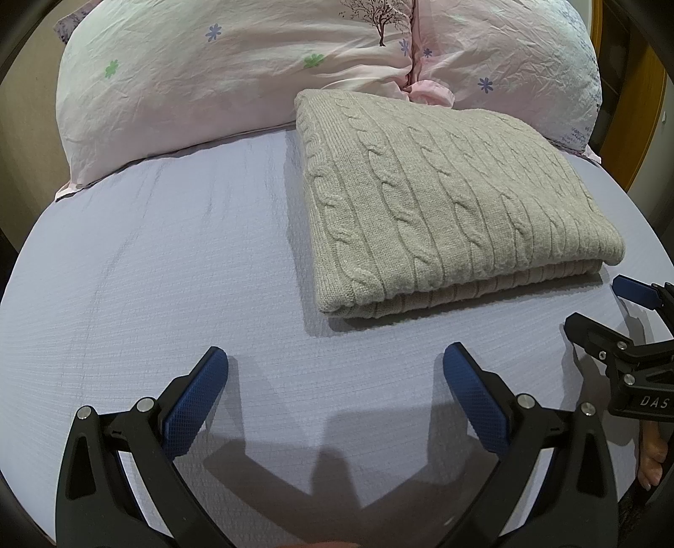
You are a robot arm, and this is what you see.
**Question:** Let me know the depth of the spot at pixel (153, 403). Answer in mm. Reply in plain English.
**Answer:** 67 millimetres or so.

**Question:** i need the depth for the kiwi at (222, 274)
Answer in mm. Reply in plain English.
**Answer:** This photo doesn't show any kiwi.

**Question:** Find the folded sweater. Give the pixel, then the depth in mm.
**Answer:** (447, 202), 108 millimetres

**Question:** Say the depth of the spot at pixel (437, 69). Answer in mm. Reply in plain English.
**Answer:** It's roughly 235 millimetres from the lens.

